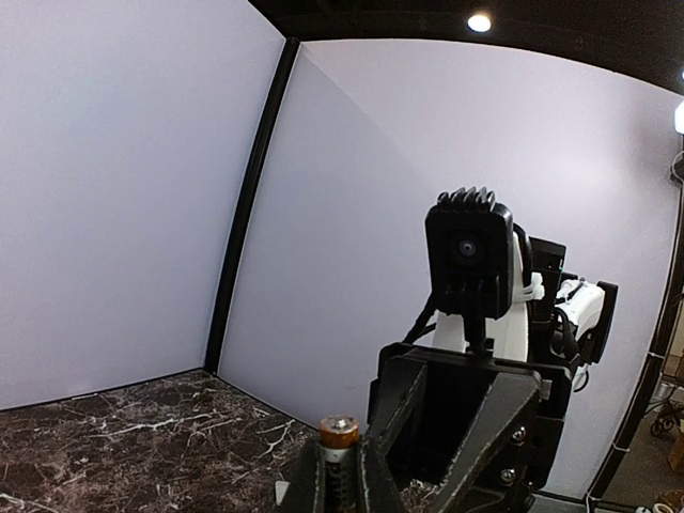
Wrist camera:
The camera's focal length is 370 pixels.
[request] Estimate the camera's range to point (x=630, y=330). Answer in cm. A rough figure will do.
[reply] 56 cm.
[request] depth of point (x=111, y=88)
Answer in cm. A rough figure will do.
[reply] 54 cm.
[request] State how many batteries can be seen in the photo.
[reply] There is one battery.
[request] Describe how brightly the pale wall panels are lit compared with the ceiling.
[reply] Panels bright, ceiling dark
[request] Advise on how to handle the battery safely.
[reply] Grip it gently around its sides, without crushing it or bridging its two ends with metal.
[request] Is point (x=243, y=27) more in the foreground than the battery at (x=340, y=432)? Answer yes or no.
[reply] No.
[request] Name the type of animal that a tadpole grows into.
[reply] A frog or toad
